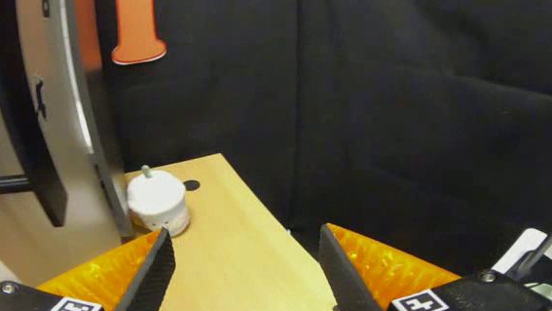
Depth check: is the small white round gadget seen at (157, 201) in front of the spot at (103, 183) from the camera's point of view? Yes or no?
no
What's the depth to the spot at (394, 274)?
10.7 cm
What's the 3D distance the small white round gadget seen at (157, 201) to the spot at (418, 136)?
66.6 cm
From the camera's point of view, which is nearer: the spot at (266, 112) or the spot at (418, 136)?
the spot at (418, 136)
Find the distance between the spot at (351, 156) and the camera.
102.4 cm
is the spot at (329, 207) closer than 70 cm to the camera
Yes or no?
no
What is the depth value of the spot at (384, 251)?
12.5 cm
